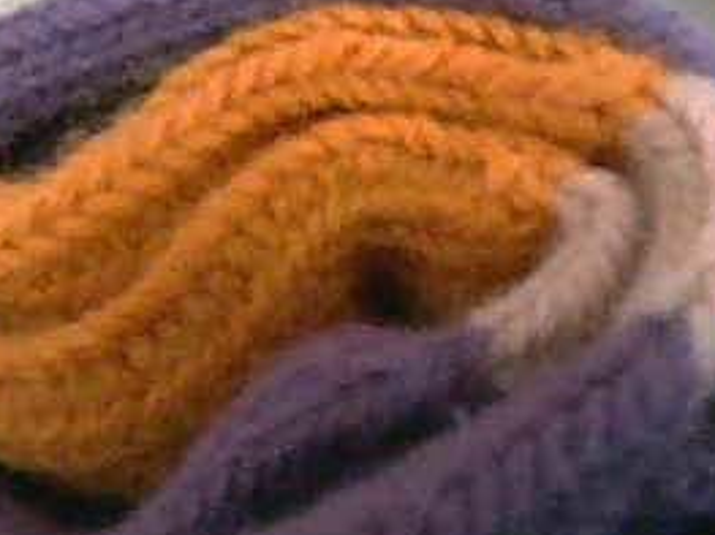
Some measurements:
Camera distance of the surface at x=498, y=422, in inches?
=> 2.3 in
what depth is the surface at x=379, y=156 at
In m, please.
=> 0.068 m
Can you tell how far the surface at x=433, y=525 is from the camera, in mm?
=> 56 mm
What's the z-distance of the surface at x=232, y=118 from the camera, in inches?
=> 2.7 in
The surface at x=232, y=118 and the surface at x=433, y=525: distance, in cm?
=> 2.9 cm
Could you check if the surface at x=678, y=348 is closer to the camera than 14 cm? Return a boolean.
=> true
